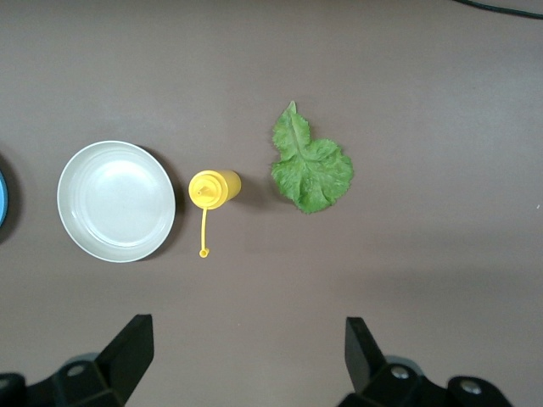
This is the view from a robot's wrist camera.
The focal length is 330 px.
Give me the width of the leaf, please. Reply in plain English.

roughly 0.14 m

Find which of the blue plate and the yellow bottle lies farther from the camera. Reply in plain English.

The farther one is the blue plate.

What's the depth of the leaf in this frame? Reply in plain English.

Looks like 0.51 m.

